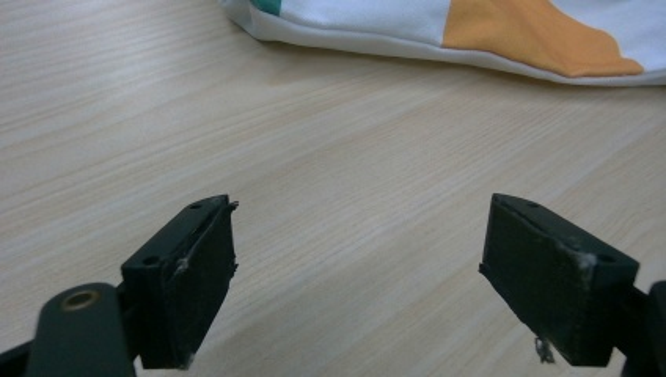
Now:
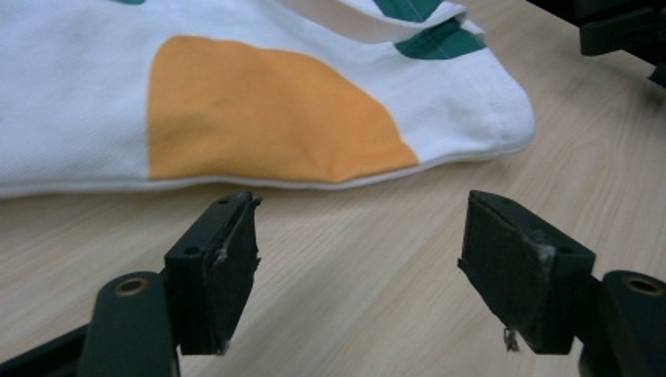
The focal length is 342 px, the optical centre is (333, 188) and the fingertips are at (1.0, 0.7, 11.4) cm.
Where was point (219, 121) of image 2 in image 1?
[494, 10]
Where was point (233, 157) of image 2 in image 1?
[502, 38]
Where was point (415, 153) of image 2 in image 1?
[640, 63]
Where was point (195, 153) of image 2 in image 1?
[476, 31]
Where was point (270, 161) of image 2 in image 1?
[527, 46]
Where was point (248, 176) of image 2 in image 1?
[508, 57]
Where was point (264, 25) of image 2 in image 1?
out of view
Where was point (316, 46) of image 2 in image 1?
out of view
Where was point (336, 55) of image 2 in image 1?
out of view
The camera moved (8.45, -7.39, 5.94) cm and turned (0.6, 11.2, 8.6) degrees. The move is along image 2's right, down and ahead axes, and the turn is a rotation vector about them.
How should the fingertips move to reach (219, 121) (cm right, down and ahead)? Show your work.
Same point in image 1: (494, 10)
Lens distortion: small
Without the rotation = (494, 10) rotated by (-0.6, -11.2, -8.6) degrees = (392, 9)
Shift in x = 392 − 219 = 173 px
Pixels from centre = 392 − 333 = 59 px
Depth = (focal length × move right − pixels from centre × move ahead) / shift = (342 × 8.45 − 59 × 5.94) / 173 = (2889.9 − 350.46) / 173 = 2539.44 / 173 = 14.7 cm
Right of the camera = (x − centre x) × depth / focal length = (219 − 333) × 14.7 / 342 = -4.9 cm
Down from the camera = (y − centre y) × depth / focal length = (121 − 188) × 14.7 / 342 = -2.9 cm
Offset = (right, down, depth) − fingertips = (-4.9, -2.9, 14.7) − (1.0, 0.7, 11.4) = (-5.9, -3.6, 3.3) cm
Is that point where the fingertips would close? no
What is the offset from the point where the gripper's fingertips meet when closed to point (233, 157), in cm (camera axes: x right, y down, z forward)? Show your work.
Same point in image 1: (502, 38)
Lens distortion: small
Without the rotation = (502, 38) rotated by (-0.6, -11.2, -8.6) degrees = (403, 35)
Shift in x = 403 − 233 = 170 px
Pixels from centre = 403 − 333 = 70 px
Depth = (focal length × move right − pixels from centre × move ahead) / shift = (342 × 8.45 − 70 × 5.94) / 170 = (2889.9 − 415.8) / 170 = 2474.1 / 170 = 14.6 cm
Right of the camera = (x − centre x) × depth / focal length = (233 − 333) × 14.6 / 342 = -4.3 cm
Down from the camera = (y − centre y) × depth / focal length = (157 − 188) × 14.6 / 342 = -1.3 cm
Offset = (right, down, depth) − fingertips = (-4.3, -1.3, 14.6) − (1.0, 0.7, 11.4) = (-5.3, -2.0, 3.2) cm
Is that point where the fingertips would close? no
